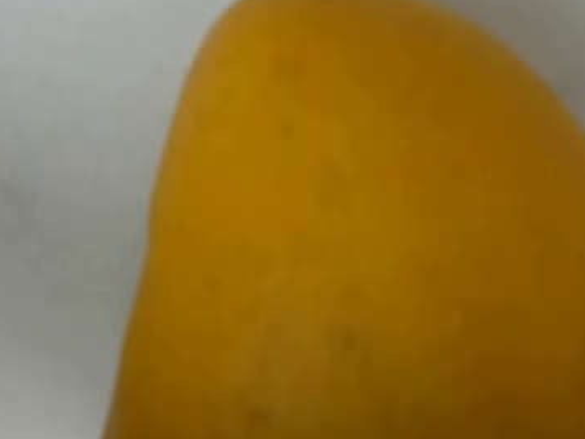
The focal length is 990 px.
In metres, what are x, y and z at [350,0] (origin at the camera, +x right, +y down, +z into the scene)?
(0.006, -0.022, 0.100)

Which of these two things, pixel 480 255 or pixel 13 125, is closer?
pixel 480 255

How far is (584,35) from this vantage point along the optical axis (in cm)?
13.8

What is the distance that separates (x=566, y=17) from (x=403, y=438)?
78 millimetres

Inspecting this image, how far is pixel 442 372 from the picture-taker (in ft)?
0.27

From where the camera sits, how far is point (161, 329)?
91mm

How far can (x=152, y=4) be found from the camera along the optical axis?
142 millimetres

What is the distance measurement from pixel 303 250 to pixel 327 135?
0.01m

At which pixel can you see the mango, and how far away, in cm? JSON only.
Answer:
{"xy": [375, 326], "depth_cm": 8.2}

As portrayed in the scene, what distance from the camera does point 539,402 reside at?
0.08 m

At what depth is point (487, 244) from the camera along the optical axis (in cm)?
8.4

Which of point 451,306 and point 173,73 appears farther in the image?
point 173,73

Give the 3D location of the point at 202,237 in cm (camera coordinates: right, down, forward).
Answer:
(-0.8, 0.2, 9.1)

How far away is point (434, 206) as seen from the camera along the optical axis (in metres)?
0.08

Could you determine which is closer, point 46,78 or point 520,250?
point 520,250

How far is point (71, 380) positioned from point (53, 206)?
0.091ft

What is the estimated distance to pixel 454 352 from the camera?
81 millimetres
